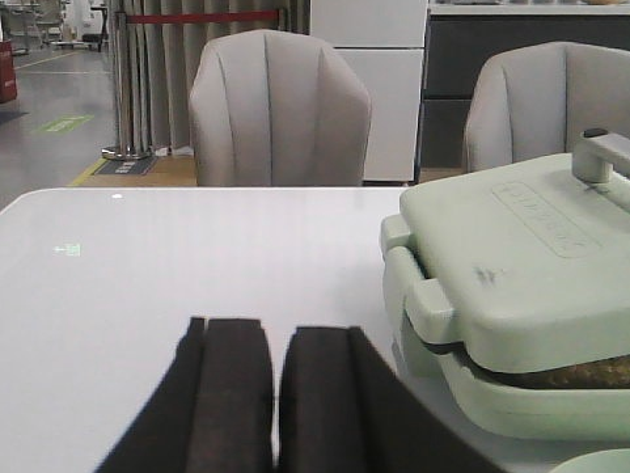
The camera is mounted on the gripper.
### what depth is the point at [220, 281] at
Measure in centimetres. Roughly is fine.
62 centimetres

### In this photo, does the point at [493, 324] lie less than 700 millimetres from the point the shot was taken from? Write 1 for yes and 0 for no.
1

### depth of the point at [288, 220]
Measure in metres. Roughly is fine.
0.79 metres

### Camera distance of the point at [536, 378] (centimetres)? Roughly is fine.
37 centimetres

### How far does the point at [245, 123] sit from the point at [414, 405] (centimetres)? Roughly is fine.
169 centimetres

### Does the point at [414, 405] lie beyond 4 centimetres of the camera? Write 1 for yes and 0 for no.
1

